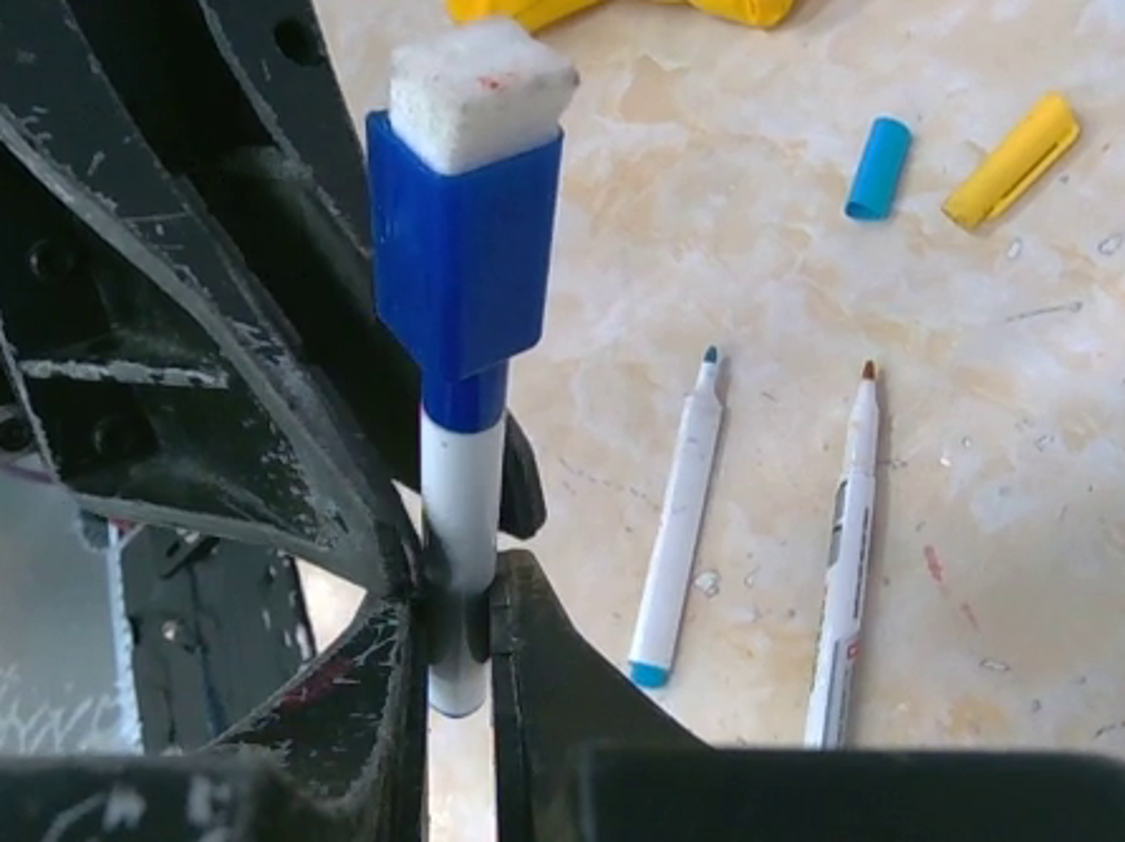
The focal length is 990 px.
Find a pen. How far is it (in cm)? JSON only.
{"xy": [851, 513], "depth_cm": 27.3}
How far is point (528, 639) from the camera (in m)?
0.106
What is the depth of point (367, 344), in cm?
13.9
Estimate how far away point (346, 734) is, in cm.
8.0
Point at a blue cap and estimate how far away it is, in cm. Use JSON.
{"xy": [874, 185], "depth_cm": 30.3}
